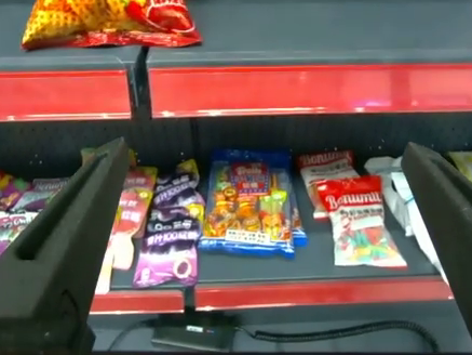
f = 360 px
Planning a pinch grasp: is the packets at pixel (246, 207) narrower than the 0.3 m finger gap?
yes
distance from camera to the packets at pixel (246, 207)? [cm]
Approximately 61.9 cm.
